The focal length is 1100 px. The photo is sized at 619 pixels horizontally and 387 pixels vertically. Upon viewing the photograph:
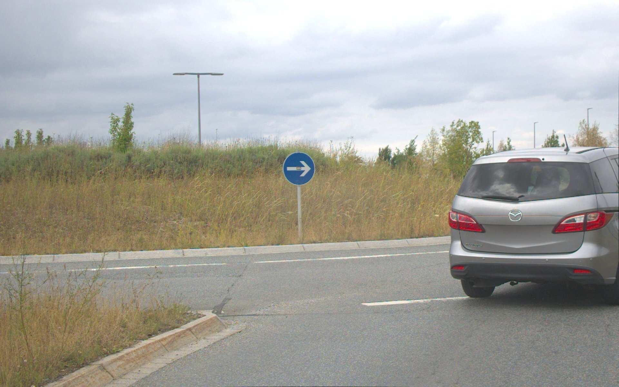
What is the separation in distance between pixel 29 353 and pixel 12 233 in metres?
12.7

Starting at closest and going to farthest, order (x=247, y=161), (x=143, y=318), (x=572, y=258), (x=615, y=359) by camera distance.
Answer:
1. (x=615, y=359)
2. (x=143, y=318)
3. (x=572, y=258)
4. (x=247, y=161)

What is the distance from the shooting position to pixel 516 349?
8.98 metres

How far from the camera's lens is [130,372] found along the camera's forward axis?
8.03 metres

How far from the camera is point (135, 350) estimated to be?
8497mm

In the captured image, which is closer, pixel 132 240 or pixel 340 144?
pixel 132 240

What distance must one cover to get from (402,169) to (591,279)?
767 inches

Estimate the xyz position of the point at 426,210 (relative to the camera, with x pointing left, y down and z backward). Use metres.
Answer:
(-2.44, 0.43, -22.74)

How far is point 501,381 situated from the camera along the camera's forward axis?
774 cm

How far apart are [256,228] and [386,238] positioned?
2.75 meters

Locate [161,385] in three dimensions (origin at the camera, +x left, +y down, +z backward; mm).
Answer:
(1016, 1351, -7673)

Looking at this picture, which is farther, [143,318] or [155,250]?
[155,250]

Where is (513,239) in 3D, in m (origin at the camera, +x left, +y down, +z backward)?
(-2.01, 0.49, -10.80)

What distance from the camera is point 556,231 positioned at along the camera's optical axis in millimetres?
10486

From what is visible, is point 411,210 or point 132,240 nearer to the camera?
point 132,240

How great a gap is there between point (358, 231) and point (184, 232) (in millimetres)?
3157

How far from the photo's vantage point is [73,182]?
2266 centimetres

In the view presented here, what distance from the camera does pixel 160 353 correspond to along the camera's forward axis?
860 centimetres

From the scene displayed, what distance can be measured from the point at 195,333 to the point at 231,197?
1306 centimetres

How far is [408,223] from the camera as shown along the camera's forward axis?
20137 millimetres

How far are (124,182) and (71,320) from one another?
14331 mm

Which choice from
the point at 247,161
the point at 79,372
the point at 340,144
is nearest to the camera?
the point at 79,372

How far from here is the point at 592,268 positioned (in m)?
10.4
